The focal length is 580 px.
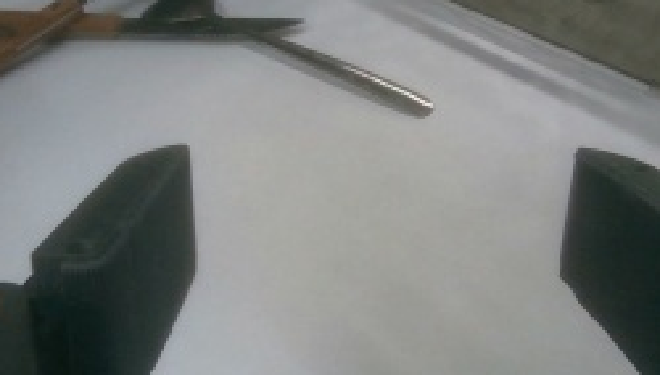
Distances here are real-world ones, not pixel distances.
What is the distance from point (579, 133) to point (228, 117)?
14.4 centimetres

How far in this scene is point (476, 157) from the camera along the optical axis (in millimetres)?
216

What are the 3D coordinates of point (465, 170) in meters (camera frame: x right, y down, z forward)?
(0.050, -0.007, 0.213)

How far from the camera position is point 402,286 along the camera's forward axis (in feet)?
0.620

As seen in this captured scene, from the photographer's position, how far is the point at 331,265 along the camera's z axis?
19.9 centimetres

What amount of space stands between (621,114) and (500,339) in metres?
0.104

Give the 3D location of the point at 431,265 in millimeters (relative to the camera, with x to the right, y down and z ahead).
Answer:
(33, 25, 192)

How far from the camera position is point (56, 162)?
10.02 inches

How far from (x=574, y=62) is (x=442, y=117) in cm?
6.2

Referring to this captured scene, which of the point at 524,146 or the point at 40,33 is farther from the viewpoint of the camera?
the point at 40,33

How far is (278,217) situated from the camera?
214 mm

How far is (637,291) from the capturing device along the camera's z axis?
82 millimetres

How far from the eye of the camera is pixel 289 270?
200 millimetres

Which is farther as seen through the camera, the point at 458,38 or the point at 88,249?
the point at 458,38

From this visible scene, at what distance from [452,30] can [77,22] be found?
0.204m

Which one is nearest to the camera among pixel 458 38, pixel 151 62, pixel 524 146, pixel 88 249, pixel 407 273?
pixel 88 249

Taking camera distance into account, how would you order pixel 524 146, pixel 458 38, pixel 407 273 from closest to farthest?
pixel 407 273 < pixel 524 146 < pixel 458 38

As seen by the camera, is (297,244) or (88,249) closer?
(88,249)

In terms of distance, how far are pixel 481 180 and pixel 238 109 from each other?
111 mm

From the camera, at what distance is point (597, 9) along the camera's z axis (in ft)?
0.700

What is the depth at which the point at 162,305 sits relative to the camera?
8.5 centimetres

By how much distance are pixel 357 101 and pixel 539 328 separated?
0.118m

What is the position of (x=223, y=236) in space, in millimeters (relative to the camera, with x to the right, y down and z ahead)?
(-39, 18, 214)
